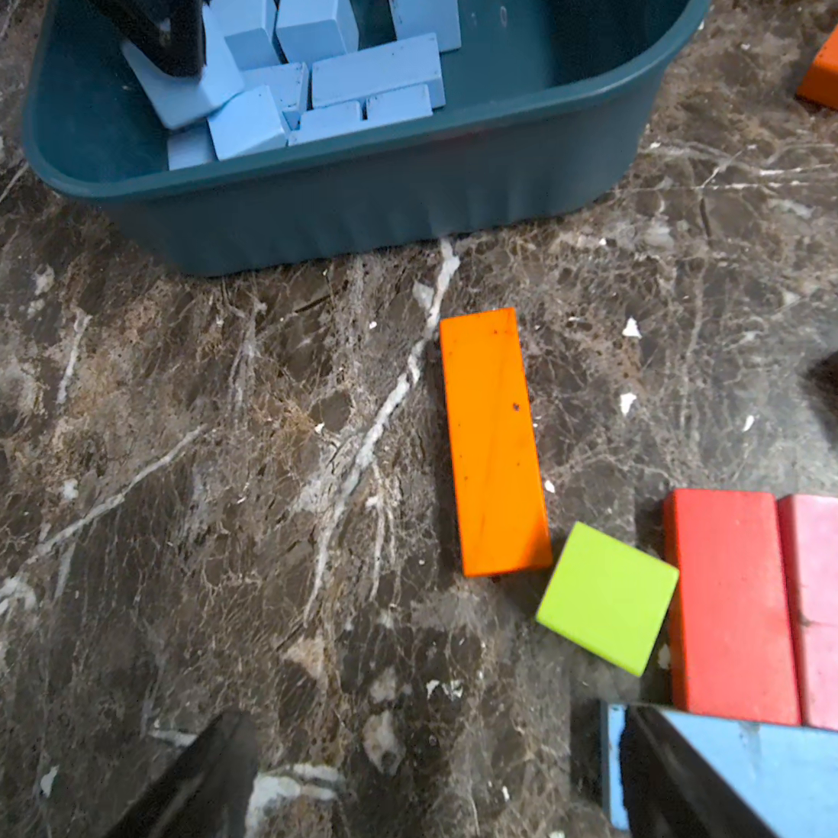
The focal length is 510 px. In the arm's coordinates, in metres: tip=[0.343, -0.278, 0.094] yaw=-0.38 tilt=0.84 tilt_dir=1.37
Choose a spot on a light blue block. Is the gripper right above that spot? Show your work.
Light blue block: at (398, 65)
Spot straight below the gripper: (475, 690)
Error right in the picture: about -0.023 m
Error up in the picture: about 0.245 m
Picture right, in the arm's axes = (cos(yaw), sin(yaw)) = (cos(-0.38), sin(-0.38)) = (0.929, -0.371)
Picture up, in the arm's axes = (-sin(yaw), cos(yaw)) = (0.371, 0.929)
Move = error right * picture right + error up * picture up = -0.023 * (0.929, -0.371) + 0.245 * (0.371, 0.929) = (0.070, 0.236) m
Goal = tip + move = (0.343, -0.278) + (0.070, 0.236) = (0.413, -0.042) m
Distance to move = sqrt(0.070^2 + 0.236^2) = 0.246 m
Lined up (within 0.02 m)? 0.246 >= 0.02, so no
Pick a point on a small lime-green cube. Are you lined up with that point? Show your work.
Small lime-green cube: at (606, 599)
Spot straight below the gripper: (475, 690)
Error right in the picture: about 0.041 m
Error up in the picture: about 0.025 m
Picture right, in the arm's axes = (cos(yaw), sin(yaw)) = (cos(-0.38), sin(-0.38)) = (0.929, -0.371)
Picture up, in the arm's axes = (-sin(yaw), cos(yaw)) = (0.371, 0.929)
Move = error right * picture right + error up * picture up = 0.041 * (0.929, -0.371) + 0.025 * (0.371, 0.929) = (0.047, 0.008) m
Goal = tip + move = (0.343, -0.278) + (0.047, 0.008) = (0.390, -0.270) m
Distance to move = sqrt(0.047^2 + 0.008^2) = 0.048 m
Lined up (within 0.02 m)? 0.048 >= 0.02, so no
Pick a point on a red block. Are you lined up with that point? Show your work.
Red block: at (733, 675)
Spot straight below the gripper: (475, 690)
Error right in the picture: about 0.074 m
Error up in the picture: about 0.006 m
Picture right, in the arm's axes = (cos(yaw), sin(yaw)) = (cos(-0.38), sin(-0.38)) = (0.929, -0.371)
Picture up, in the arm's axes = (-sin(yaw), cos(yaw)) = (0.371, 0.929)
Move = error right * picture right + error up * picture up = 0.074 * (0.929, -0.371) + 0.006 * (0.371, 0.929) = (0.071, -0.022) m
Goal = tip + move = (0.343, -0.278) + (0.071, -0.022) = (0.414, -0.300) m
Distance to move = sqrt(0.071^2 + (-0.022)^2) = 0.074 m
Lined up (within 0.02 m)? 0.074 >= 0.02, so no
